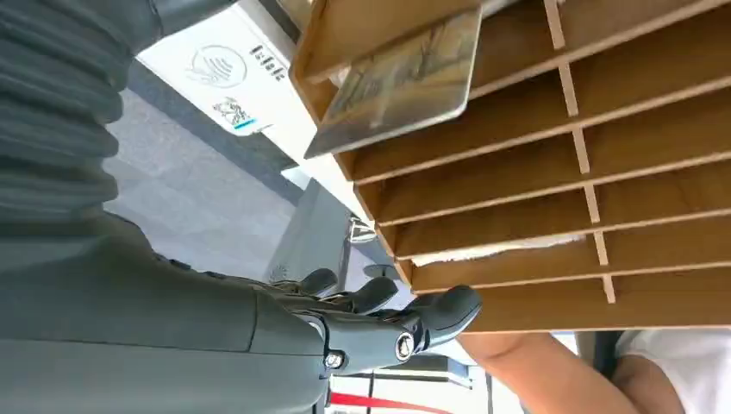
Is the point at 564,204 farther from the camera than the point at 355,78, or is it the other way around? point at 564,204
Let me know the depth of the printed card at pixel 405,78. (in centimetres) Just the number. 12.7
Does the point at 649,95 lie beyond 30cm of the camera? No.
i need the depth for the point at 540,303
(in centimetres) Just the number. 20.5
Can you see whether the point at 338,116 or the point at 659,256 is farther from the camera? point at 659,256
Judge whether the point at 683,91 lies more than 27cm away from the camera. No.
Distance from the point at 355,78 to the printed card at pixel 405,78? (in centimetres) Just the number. 2.9
